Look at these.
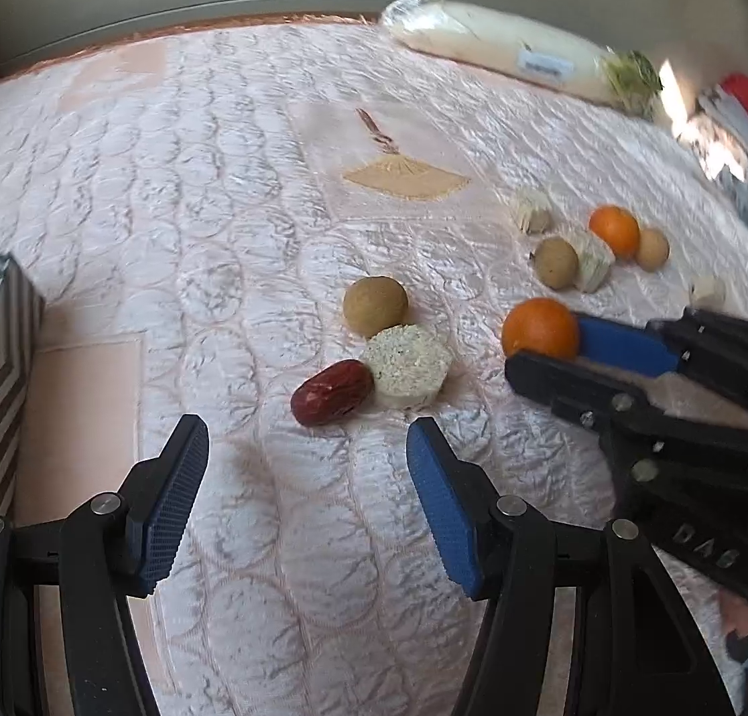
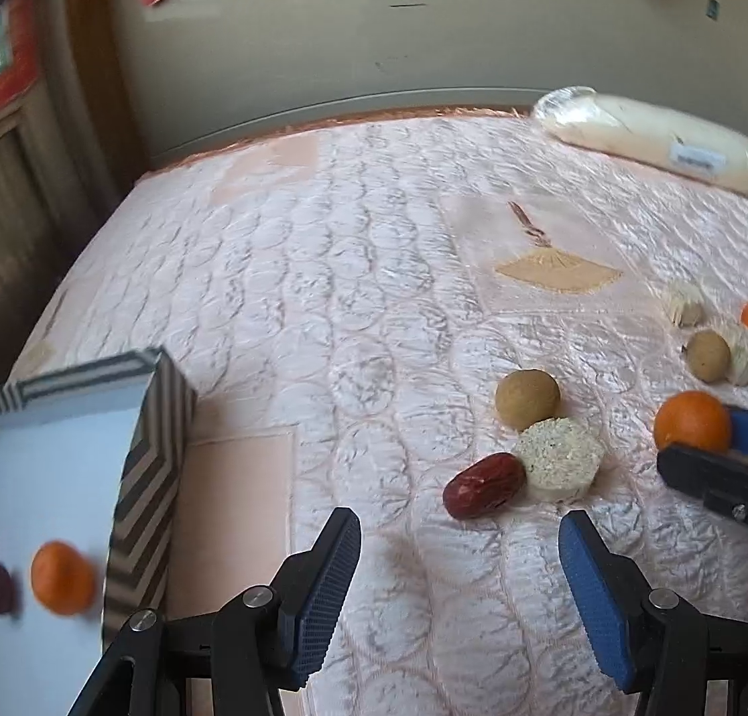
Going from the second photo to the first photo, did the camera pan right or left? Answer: right
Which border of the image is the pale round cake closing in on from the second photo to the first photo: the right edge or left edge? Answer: left edge
